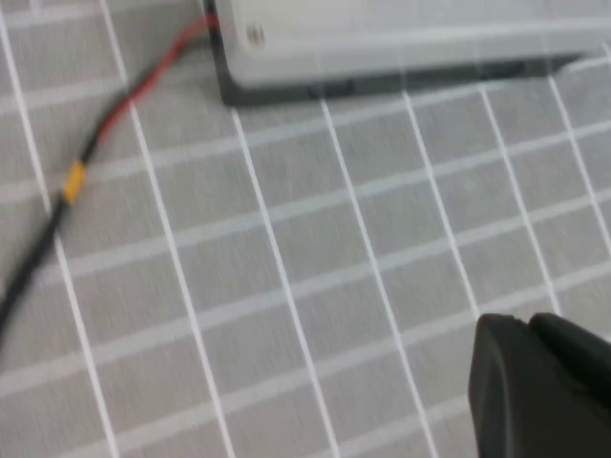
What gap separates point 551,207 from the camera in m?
0.32

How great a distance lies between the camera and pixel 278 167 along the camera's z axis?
0.29 meters

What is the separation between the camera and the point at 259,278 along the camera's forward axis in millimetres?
281

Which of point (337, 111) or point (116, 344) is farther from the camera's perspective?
point (337, 111)

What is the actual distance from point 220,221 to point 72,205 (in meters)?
0.07

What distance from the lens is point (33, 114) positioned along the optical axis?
0.891 ft

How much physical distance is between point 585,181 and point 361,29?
17.2cm

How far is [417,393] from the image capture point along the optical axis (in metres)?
0.29

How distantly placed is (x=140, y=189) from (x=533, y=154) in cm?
21.3

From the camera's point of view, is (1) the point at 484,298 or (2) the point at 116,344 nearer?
(2) the point at 116,344

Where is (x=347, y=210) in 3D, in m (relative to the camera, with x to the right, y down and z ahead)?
(0.025, -0.014, 0.297)

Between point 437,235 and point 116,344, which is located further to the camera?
point 437,235

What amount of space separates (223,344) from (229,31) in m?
0.14

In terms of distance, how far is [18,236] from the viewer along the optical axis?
26.1 centimetres

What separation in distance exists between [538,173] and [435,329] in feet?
0.36

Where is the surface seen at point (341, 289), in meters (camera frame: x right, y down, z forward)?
(0.021, 0.026, 0.289)

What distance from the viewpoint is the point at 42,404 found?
252 millimetres

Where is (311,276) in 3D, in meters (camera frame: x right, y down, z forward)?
(0.006, 0.020, 0.287)

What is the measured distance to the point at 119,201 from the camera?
27.3cm

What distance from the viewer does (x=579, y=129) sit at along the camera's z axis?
336mm

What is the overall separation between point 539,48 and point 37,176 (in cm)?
24.6
